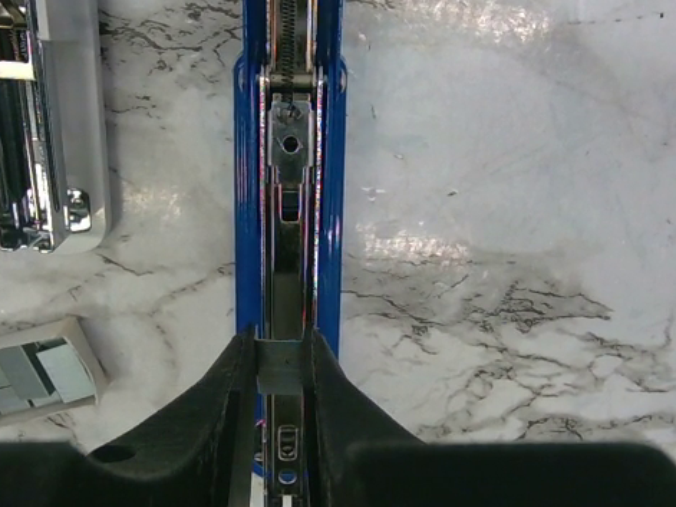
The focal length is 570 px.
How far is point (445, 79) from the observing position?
169 mm

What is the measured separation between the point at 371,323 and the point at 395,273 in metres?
0.020

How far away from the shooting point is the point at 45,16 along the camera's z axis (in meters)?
0.129

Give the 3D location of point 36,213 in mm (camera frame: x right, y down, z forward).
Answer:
(-80, -11, 145)

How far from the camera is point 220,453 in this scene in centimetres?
7.7

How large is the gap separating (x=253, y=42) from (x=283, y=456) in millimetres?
120

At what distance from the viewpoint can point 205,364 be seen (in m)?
0.198

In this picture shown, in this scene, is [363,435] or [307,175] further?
[307,175]

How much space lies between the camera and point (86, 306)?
0.187 metres

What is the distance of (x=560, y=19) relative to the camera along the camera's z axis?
0.542 feet

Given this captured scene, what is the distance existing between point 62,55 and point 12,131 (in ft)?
0.077

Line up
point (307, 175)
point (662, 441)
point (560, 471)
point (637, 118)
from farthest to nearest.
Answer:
point (662, 441)
point (637, 118)
point (307, 175)
point (560, 471)

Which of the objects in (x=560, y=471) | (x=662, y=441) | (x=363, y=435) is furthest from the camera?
(x=662, y=441)

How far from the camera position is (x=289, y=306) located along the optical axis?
15.6cm

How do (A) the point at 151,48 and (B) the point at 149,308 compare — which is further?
(B) the point at 149,308

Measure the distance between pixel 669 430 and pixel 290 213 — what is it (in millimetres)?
179

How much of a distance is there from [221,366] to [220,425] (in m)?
0.032

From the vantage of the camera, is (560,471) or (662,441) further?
(662,441)

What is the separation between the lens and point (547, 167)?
18.1 cm

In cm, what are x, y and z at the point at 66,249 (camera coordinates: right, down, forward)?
(-8.4, -0.1, 17.0)

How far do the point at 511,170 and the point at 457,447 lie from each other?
0.158 metres

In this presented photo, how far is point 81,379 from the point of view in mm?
184

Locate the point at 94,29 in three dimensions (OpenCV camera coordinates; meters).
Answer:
(-0.066, -0.061, 0.150)
